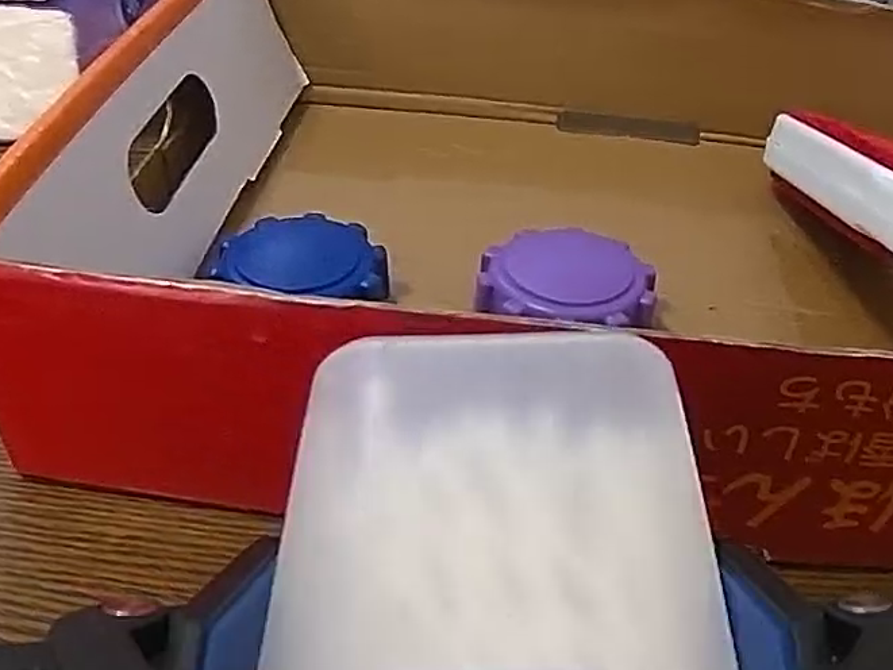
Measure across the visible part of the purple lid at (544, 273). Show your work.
True size: about 5.1 cm
Edge pixels: (478, 268), (655, 283)
Apparent size = sqrt((655 - 478)^2 + (283 - 268)^2) = 178 px
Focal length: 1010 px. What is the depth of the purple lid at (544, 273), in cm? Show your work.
Depth = focal length * true size / apparent size = 1010 * 5.1 / 178 = 28.9 cm
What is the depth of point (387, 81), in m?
0.406
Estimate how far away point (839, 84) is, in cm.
38.8
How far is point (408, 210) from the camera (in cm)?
35.1
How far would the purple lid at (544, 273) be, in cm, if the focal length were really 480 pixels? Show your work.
Depth = focal length * true size / apparent size = 480 * 5.1 / 178 = 13.8 cm
